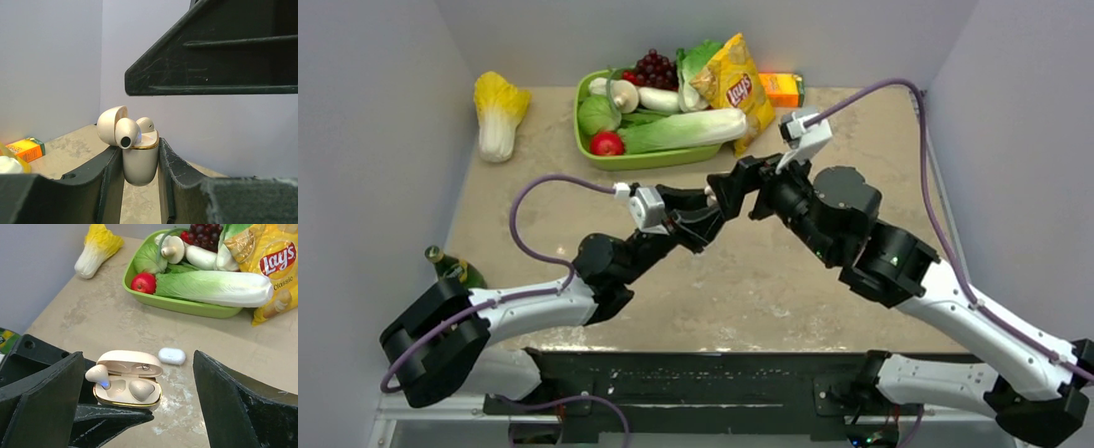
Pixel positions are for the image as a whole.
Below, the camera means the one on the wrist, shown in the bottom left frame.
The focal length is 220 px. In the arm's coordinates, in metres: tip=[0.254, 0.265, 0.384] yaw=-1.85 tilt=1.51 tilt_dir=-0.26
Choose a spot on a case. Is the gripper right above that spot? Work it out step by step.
Case: at (122, 385)
Spot straight below the gripper: (145, 370)
Error right in the picture ≈ -0.019 m
Error up in the picture ≈ -0.010 m
Picture right, in the arm's axes = (cos(yaw), sin(yaw)) = (cos(-1.85), sin(-1.85)) = (-0.276, -0.961)
Picture up, in the arm's axes = (-sin(yaw), cos(yaw)) = (0.961, -0.276)
Move = error right × picture right + error up × picture up = -0.019 × (-0.276, -0.961) + (-0.010) × (0.961, -0.276) = (-0.004, 0.021) m
New position = tip + move = (0.254, 0.265) + (-0.004, 0.021) = (0.250, 0.286) m
Length of the move = √((-0.004)² + 0.021²) = 0.021 m
Lined up (within 0.02 m)? 0.021 ≥ 0.02, so no
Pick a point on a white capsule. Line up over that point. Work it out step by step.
White capsule: at (171, 356)
Spot straight below the gripper: (145, 370)
Error right in the picture ≈ -0.012 m (measured parallel to the ground, though from here the point appears right of the landing spot)
Error up in the picture ≈ 0.179 m
Picture right, in the arm's axes = (cos(yaw), sin(yaw)) = (cos(-1.85), sin(-1.85)) = (-0.276, -0.961)
Picture up, in the arm's axes = (-sin(yaw), cos(yaw)) = (0.961, -0.276)
Move = error right × picture right + error up × picture up = -0.012 × (-0.276, -0.961) + 0.179 × (0.961, -0.276) = (0.175, -0.038) m
New position = tip + move = (0.254, 0.265) + (0.175, -0.038) = (0.429, 0.227) m
Length of the move = √(0.175² + (-0.038)²) = 0.179 m
Lined up to begin with (within 0.02 m)? 0.179 ≥ 0.02, so no
